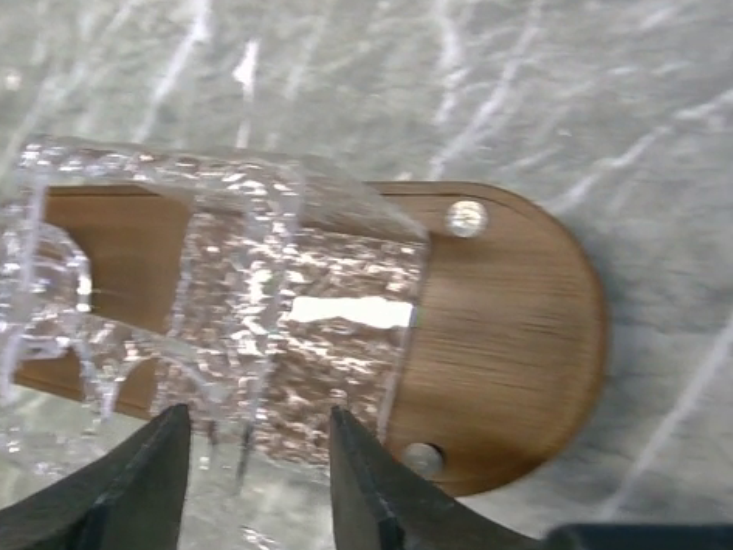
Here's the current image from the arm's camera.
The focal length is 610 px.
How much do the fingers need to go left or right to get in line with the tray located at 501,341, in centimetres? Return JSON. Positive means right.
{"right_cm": 7.2}

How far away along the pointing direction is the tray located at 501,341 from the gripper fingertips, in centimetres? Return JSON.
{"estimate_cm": 3.8}

